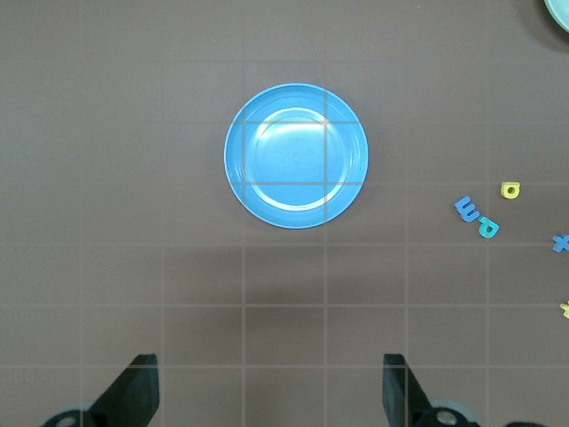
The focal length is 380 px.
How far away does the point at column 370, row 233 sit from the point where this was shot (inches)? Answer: roughly 22.3 in
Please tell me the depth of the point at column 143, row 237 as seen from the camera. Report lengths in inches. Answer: roughly 22.3 in
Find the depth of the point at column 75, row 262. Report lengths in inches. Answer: roughly 22.5 in
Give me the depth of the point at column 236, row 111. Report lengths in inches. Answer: roughly 21.3 in
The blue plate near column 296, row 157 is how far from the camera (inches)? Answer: roughly 21.3 in
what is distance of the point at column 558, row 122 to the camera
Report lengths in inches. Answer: roughly 21.3 in
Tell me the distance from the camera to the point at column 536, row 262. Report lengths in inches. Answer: roughly 22.6 in
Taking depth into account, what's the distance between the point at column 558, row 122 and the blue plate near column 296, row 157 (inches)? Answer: roughly 15.1 in
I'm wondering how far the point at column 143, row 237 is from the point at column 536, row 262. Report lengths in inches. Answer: roughly 23.5 in
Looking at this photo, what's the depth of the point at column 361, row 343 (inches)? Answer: roughly 23.3 in
